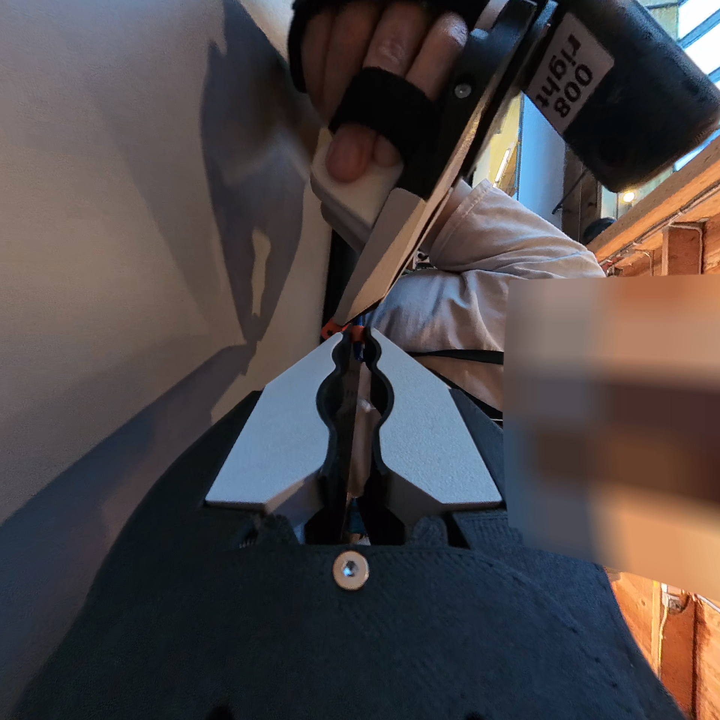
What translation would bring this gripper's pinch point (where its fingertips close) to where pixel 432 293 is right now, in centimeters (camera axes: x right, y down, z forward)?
(9.3, -7.0, 23.0)

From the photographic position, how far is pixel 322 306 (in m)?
0.259

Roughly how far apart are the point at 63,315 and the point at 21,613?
6.9 cm

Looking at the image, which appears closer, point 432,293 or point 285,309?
point 285,309

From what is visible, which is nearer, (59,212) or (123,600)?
(123,600)

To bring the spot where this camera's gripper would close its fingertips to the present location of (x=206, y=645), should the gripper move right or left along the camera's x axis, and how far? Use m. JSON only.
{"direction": "left", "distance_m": 0.021}

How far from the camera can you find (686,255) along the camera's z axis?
10.076 feet

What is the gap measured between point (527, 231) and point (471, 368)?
17.9 cm

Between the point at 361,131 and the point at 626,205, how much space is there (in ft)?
19.274

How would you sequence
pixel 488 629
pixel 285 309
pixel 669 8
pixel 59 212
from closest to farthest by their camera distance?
pixel 488 629
pixel 59 212
pixel 285 309
pixel 669 8

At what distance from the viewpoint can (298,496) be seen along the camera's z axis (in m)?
0.068

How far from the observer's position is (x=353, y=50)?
0.130 metres

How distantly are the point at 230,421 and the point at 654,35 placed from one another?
21.6 centimetres

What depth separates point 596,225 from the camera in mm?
3990

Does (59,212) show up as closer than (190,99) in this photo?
Yes

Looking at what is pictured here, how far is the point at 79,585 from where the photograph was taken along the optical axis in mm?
82

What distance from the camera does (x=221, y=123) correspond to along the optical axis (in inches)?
4.71

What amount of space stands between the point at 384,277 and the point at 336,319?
0.030 m

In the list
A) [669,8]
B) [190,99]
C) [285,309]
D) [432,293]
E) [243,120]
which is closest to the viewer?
[190,99]

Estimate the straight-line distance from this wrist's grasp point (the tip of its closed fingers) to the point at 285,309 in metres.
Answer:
0.063

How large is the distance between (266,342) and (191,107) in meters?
0.102

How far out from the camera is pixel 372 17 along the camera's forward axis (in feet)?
0.416

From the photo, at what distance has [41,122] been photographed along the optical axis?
66 mm

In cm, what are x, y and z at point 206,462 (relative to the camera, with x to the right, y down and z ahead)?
(-3.7, 2.5, 7.3)

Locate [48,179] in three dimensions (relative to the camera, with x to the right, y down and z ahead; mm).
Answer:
(-70, -40, 68)

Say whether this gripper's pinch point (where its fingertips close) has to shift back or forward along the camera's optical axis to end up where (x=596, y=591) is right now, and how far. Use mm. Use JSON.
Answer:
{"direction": "back", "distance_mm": 102}

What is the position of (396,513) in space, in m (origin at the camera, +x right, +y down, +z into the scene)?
(0.009, 0.038, 0.074)
